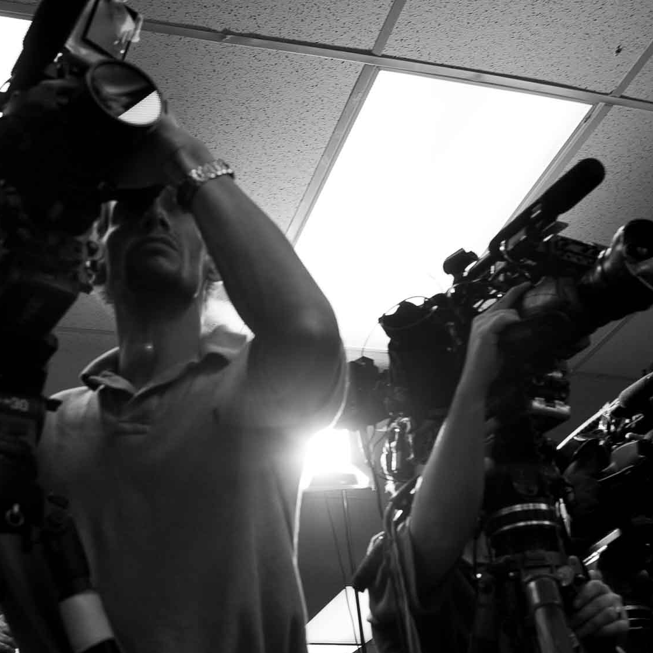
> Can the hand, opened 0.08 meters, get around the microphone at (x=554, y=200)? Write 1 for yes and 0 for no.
1
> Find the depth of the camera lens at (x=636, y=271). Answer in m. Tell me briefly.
Roughly 1.9 meters from the viewpoint.
